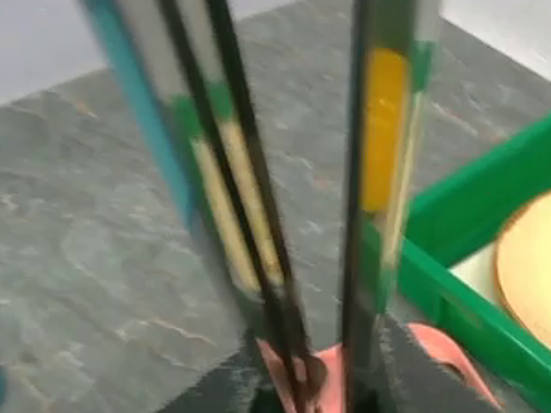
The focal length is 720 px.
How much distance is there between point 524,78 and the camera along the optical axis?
68.1cm

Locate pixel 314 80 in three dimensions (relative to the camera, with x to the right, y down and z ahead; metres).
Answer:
(0.038, -0.121, 0.691)

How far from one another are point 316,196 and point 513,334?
8.74 inches

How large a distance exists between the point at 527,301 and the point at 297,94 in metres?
0.311

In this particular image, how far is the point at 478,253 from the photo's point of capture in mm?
489

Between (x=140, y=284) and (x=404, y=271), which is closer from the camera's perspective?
(x=404, y=271)

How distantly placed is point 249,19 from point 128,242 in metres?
0.334

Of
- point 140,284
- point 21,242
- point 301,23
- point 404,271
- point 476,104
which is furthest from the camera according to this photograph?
point 301,23

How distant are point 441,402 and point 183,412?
0.032 m

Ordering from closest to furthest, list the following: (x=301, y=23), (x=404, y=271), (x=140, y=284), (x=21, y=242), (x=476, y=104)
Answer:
1. (x=404, y=271)
2. (x=140, y=284)
3. (x=21, y=242)
4. (x=476, y=104)
5. (x=301, y=23)

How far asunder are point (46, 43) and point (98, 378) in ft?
1.355

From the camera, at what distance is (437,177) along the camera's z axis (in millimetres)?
582

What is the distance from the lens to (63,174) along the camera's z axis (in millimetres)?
606

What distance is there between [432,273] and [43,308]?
0.869 ft

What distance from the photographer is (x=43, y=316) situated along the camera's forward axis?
49.9cm

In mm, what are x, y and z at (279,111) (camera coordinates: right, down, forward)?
(5, -86, 656)

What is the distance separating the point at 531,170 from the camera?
0.534m

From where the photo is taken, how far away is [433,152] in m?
0.606

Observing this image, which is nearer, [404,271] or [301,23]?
[404,271]

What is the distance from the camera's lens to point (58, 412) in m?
0.446

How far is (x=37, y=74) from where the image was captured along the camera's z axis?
763mm

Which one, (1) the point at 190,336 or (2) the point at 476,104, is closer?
(1) the point at 190,336

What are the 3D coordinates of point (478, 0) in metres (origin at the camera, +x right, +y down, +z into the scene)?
(0.215, -0.218, 0.747)
